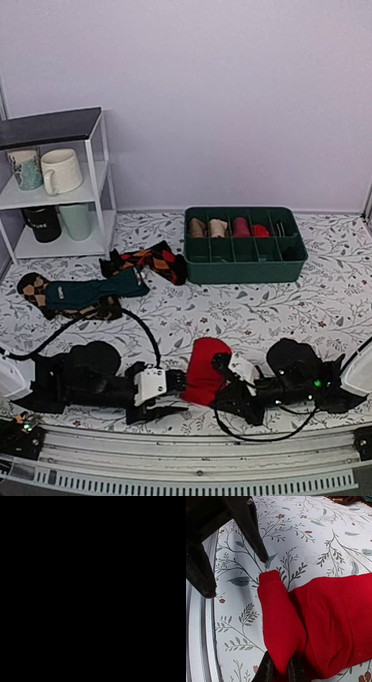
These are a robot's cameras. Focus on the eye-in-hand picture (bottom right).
fingertip-nearest of the folded red cuff seen at (280,620), the socks seen at (348,612) ... The folded red cuff.
